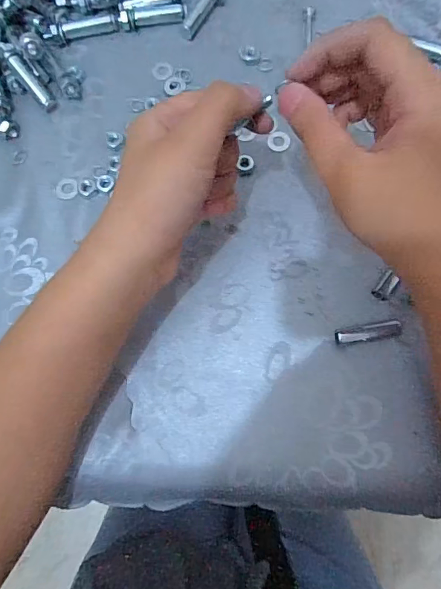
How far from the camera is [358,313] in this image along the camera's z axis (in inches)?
10.76

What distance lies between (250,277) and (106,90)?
0.609 feet

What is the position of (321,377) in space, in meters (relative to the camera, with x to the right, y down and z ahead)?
(0.063, 0.052, 0.264)

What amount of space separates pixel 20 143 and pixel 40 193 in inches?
1.83

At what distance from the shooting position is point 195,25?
33.6 cm

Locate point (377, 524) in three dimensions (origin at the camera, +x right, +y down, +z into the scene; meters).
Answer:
(0.353, 0.518, 0.957)

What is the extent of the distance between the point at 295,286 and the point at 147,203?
0.12 meters

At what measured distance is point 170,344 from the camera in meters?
0.27

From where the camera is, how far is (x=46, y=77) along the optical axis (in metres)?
0.33

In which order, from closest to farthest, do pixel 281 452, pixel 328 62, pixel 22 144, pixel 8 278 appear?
pixel 328 62 → pixel 281 452 → pixel 8 278 → pixel 22 144

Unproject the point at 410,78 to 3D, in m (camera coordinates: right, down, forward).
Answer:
(0.076, -0.086, 0.170)

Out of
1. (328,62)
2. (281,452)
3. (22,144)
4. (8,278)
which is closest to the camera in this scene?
(328,62)

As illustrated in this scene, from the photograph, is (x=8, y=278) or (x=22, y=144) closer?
(x=8, y=278)

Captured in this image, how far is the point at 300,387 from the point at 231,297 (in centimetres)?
7.2

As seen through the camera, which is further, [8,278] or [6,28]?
[6,28]

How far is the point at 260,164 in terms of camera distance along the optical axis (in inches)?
12.00

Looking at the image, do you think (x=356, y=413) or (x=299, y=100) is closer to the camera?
(x=299, y=100)

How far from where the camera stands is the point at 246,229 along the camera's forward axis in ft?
0.96

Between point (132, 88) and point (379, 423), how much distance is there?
0.963ft

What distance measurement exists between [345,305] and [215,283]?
8.6 cm

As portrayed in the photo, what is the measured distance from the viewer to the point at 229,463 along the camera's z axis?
25.4cm

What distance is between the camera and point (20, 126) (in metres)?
0.32

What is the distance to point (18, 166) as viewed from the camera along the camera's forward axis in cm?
30.8
